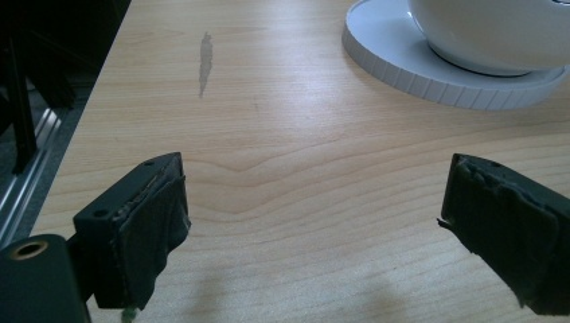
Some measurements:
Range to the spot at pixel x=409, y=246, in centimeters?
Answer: 12.5
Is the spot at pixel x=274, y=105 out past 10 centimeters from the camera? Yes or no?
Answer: yes
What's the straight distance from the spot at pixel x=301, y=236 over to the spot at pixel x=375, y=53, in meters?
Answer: 0.148
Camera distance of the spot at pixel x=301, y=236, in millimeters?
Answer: 127
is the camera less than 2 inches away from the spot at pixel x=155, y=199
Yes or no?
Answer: no
